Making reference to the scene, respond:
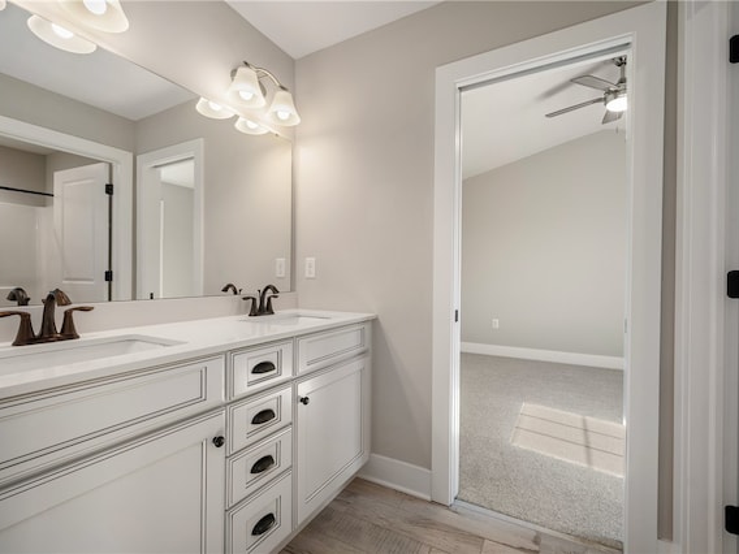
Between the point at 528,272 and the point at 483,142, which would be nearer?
the point at 483,142

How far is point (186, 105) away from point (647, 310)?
2093 mm

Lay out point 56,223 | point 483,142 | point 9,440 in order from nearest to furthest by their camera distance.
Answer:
1. point 9,440
2. point 56,223
3. point 483,142

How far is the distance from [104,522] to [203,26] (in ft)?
6.38

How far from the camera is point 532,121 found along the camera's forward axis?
3.66m

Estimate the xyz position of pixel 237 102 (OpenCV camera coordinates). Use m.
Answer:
(-0.68, -0.90, 1.82)

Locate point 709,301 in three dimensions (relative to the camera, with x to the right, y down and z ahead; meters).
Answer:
(1.12, 0.08, 1.18)

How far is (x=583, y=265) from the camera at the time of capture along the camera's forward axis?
4387 millimetres

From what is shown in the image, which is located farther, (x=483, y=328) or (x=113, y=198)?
(x=483, y=328)

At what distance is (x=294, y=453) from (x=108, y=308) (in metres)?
0.89

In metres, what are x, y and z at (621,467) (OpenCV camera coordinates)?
(1.45, 1.09, 2.07)

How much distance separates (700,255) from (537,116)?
287 cm

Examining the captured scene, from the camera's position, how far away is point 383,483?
189 centimetres

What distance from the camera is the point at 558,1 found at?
58.9 inches

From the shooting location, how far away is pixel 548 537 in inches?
60.1

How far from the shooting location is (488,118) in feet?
11.2

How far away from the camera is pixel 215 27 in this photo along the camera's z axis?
67.4 inches

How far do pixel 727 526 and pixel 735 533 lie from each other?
1.1 inches

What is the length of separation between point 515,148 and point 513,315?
2119mm

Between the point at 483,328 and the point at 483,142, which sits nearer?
the point at 483,142

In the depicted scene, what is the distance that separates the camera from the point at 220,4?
1731 mm

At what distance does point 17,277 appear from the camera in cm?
111

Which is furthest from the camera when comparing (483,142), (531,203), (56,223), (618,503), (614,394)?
(531,203)
